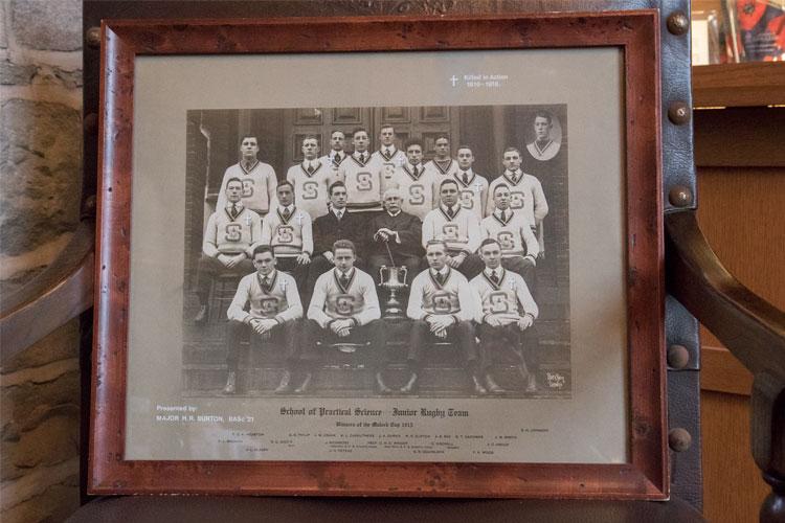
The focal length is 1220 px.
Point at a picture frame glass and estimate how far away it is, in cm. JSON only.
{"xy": [346, 398], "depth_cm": 118.6}
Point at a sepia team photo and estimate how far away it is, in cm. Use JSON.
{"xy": [377, 252], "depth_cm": 119.4}
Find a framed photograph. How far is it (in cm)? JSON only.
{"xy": [382, 257], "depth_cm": 119.4}
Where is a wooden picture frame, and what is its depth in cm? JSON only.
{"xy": [389, 475], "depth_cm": 116.9}
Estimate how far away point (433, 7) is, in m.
1.221
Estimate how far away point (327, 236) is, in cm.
119.8
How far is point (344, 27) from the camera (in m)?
1.200
